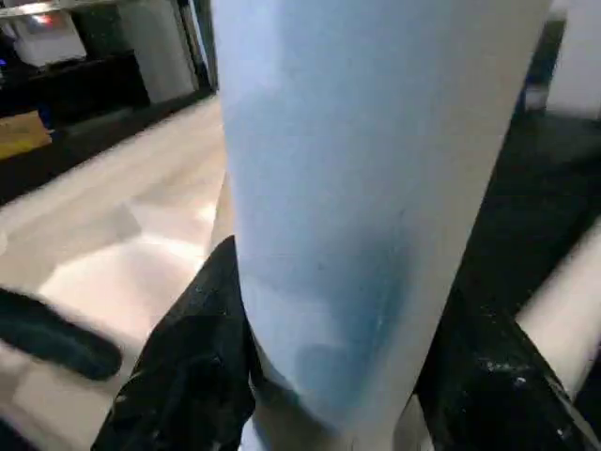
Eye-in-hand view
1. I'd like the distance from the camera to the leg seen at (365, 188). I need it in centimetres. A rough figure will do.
Roughly 5 centimetres.
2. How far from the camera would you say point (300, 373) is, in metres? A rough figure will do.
Roughly 0.07 metres.
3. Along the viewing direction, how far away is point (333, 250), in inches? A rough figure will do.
Its depth is about 2 inches.
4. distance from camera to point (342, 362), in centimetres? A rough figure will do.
Point (342, 362) sits about 7 centimetres away.
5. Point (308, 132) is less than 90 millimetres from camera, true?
yes
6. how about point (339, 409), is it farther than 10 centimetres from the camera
no
